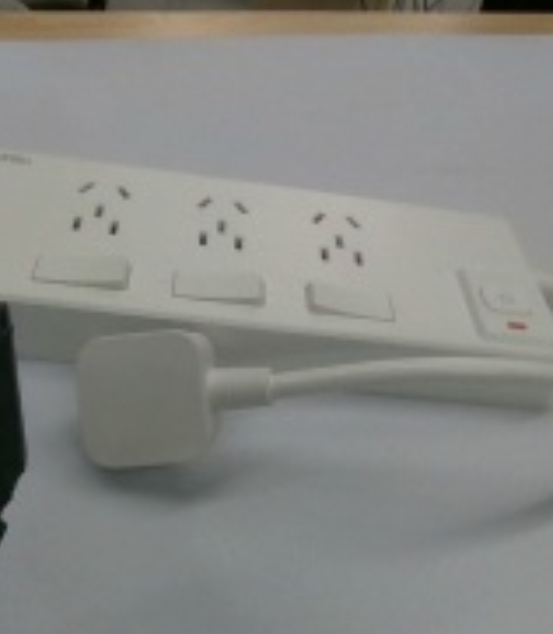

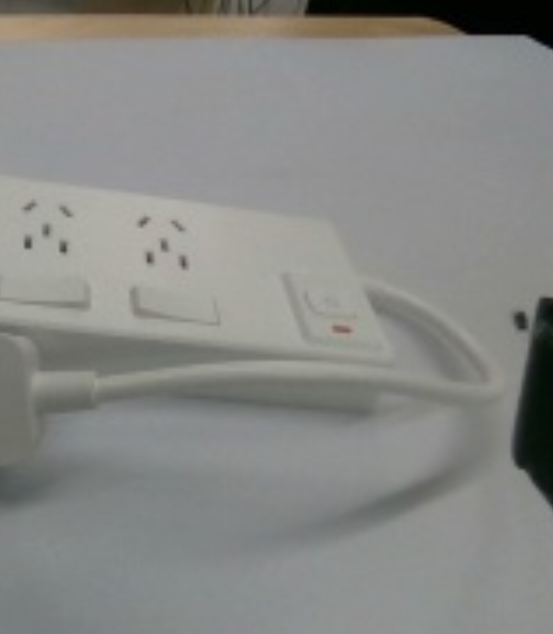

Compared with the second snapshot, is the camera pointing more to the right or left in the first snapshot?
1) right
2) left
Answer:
2
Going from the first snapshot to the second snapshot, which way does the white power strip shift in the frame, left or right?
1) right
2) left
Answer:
2
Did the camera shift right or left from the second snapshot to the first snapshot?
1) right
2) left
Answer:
2
